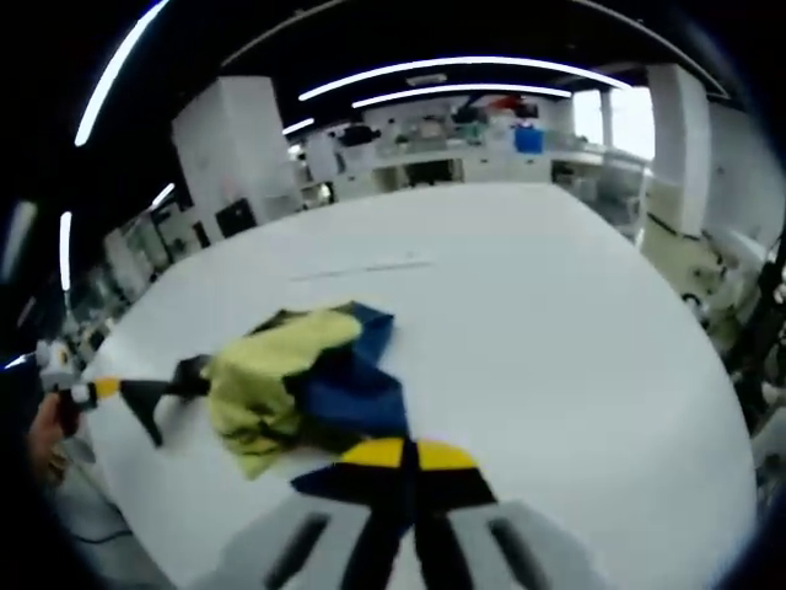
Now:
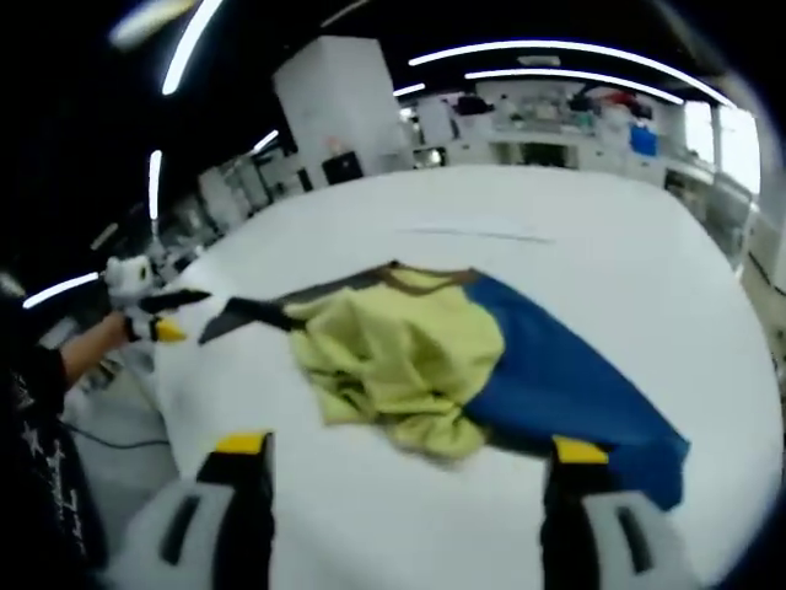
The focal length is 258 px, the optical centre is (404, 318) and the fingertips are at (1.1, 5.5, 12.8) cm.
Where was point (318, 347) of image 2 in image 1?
[225, 410]
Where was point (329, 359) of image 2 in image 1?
[232, 419]
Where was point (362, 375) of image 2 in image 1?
[260, 425]
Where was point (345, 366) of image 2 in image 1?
[245, 423]
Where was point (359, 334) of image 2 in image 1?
[244, 392]
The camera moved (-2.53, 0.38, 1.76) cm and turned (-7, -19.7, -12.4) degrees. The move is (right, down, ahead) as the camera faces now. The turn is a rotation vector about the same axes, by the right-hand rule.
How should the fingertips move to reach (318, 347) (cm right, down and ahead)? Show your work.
Match in image 1: (225, 410)
Lens distortion: too large to triangulate
Depth by eye: about 21.2 cm
Right of the camera: about -7.3 cm
Down from the camera: about 2.5 cm
Offset = (right, down, depth) - fingertips = (-7.3, 2.5, 21.2) - (1.1, 5.5, 12.8) = (-8.4, -3.0, 8.4) cm
Between the fingers? no
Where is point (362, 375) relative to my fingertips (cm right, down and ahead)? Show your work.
Match in image 1: (260, 425)
Lens distortion: too large to triangulate
Depth by eye: about 19.2 cm
Right of the camera: about -3.1 cm
Down from the camera: about 4.4 cm
Offset = (right, down, depth) - fingertips = (-3.1, 4.4, 19.2) - (1.1, 5.5, 12.8) = (-4.2, -1.1, 6.4) cm
Between the fingers? no
